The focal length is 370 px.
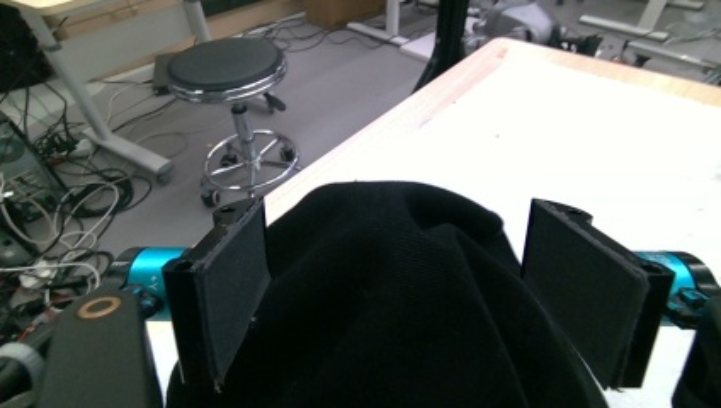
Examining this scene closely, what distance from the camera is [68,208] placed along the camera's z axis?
1242 millimetres

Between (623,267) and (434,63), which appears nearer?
(623,267)

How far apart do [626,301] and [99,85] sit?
2.43 meters

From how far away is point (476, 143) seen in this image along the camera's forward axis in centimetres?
43.0

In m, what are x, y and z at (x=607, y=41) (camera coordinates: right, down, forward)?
(1.472, -0.966, 2.179)

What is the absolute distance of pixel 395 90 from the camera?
1.83 meters

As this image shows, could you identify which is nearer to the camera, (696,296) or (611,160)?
(696,296)

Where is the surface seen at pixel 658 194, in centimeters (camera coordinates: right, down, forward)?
(29.6, -0.9, 36.3)

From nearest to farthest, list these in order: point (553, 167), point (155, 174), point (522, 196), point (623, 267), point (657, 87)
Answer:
point (623, 267)
point (522, 196)
point (553, 167)
point (657, 87)
point (155, 174)

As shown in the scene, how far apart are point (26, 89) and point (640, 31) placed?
11.421ft

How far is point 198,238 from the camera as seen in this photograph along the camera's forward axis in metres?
1.17

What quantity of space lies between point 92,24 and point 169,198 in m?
0.70

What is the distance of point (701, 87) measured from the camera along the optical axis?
1.795 ft

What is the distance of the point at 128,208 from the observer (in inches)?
50.22

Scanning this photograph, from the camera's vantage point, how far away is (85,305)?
0.206 feet

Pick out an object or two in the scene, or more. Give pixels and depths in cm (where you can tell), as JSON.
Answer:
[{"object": "bunched cloth", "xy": [400, 298]}, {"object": "stool", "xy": [225, 68], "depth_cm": 94.9}]

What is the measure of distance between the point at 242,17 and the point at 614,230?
8.590 feet

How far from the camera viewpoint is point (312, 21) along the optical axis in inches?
99.82
